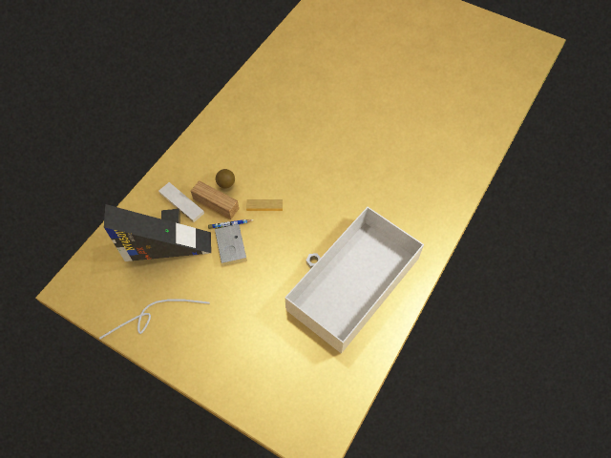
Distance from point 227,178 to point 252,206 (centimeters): 7
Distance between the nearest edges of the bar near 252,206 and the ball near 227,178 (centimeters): 4
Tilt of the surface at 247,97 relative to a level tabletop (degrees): 0
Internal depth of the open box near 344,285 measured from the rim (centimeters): 6
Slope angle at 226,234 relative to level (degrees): 0
